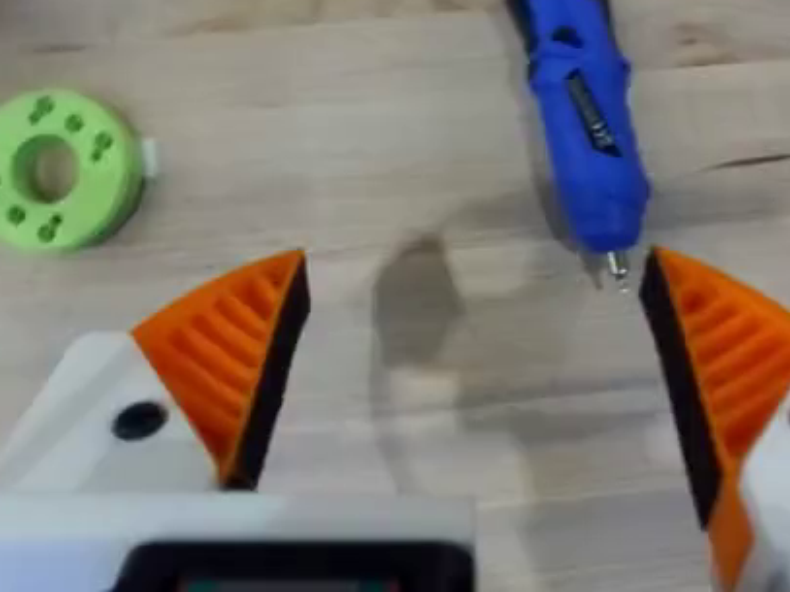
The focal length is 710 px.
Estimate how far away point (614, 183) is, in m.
0.366
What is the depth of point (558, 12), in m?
0.376
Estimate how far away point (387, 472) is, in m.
0.400
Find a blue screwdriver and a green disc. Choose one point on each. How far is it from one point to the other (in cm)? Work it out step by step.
Blue screwdriver: at (558, 0), depth ≈ 37.7 cm
Green disc: at (53, 119), depth ≈ 38.7 cm
Gap in the image plane ≈ 28.0 cm
Depth gap = 38.7 - 37.7 = 1.0 cm
Distance = √(gap in the image plane² + depth gap²) = √(28.0² + 1.0²) = 28.0 cm
